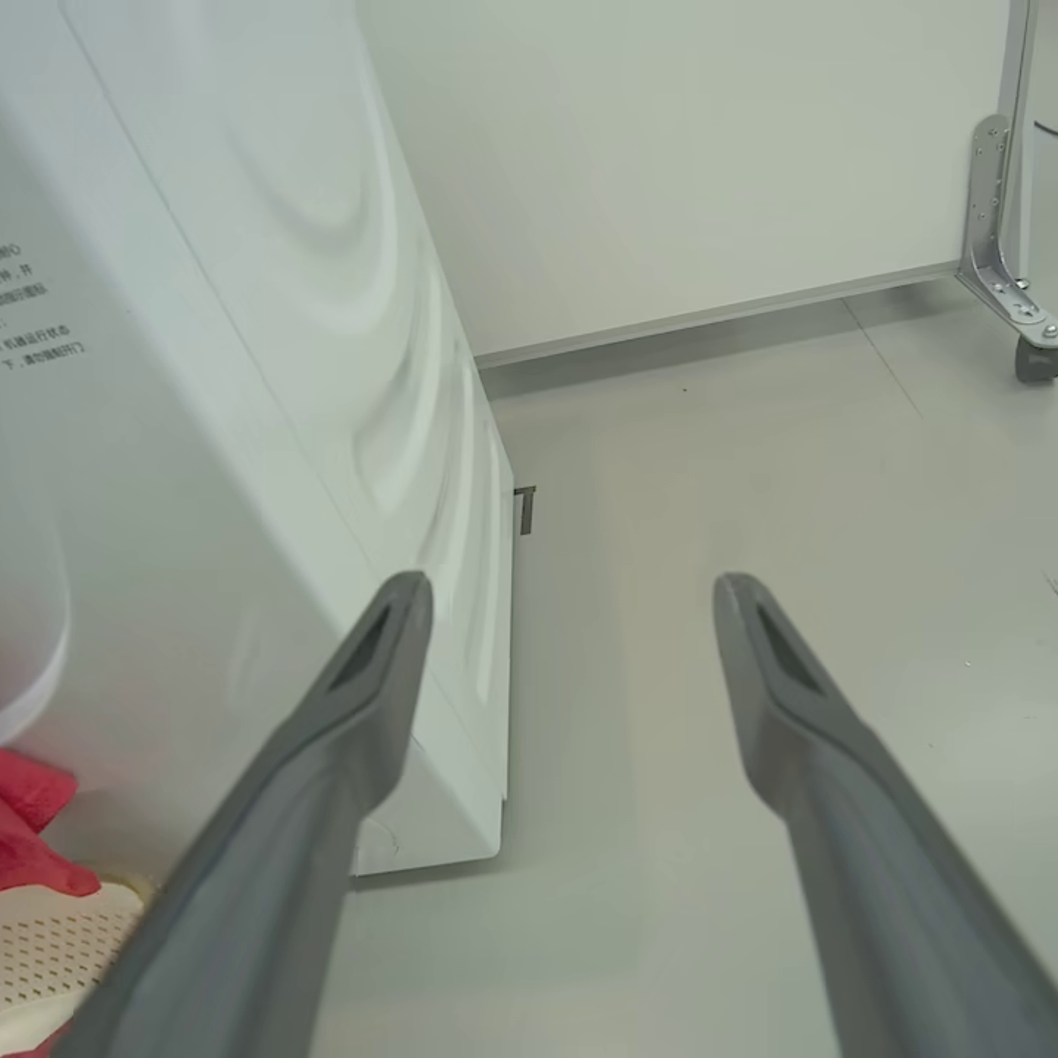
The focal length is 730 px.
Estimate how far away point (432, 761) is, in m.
0.389
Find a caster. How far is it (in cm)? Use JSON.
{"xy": [1036, 362], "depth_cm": 71.6}
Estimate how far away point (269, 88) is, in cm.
32.6
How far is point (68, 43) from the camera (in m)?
0.197
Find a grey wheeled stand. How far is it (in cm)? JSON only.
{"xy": [985, 274], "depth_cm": 79.9}
